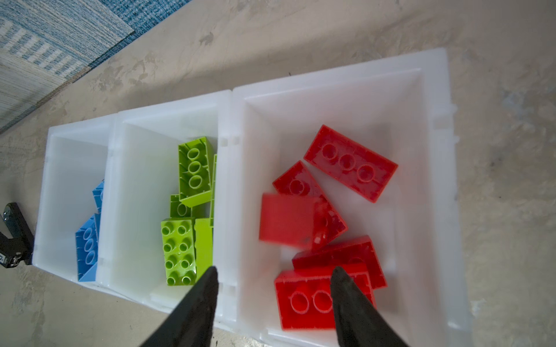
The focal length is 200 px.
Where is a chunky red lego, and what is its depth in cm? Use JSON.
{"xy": [360, 168], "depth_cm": 15.0}
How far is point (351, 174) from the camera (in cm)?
15.4
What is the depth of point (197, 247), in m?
0.18
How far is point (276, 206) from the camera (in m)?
0.14
